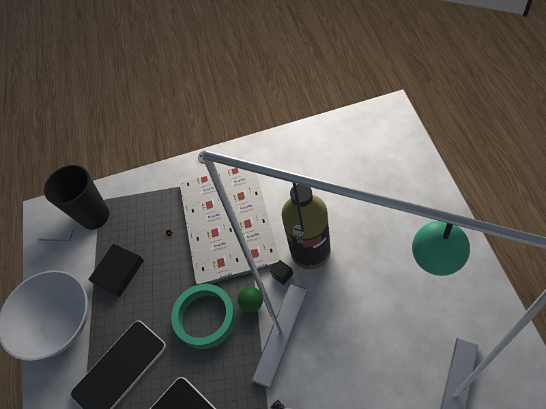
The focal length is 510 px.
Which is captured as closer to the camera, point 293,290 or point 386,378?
point 386,378

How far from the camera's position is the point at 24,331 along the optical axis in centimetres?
82.8

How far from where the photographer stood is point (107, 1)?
2330mm

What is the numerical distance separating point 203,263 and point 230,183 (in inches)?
6.28

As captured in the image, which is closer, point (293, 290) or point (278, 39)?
point (293, 290)

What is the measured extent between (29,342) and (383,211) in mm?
617

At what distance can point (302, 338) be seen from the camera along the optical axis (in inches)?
30.61

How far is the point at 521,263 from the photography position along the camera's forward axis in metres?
1.45

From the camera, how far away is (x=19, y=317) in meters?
0.83

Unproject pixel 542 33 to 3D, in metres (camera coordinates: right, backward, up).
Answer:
(0.992, -1.881, 0.628)

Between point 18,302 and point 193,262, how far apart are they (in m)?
0.29

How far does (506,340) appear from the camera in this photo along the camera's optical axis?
0.46 m

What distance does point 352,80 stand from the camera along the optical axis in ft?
6.20

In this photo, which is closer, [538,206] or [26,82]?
[538,206]

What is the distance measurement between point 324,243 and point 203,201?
253mm

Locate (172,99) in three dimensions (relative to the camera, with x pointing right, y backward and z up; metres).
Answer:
(-0.386, -1.963, 0.401)

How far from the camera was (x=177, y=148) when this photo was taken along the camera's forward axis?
6.028 ft
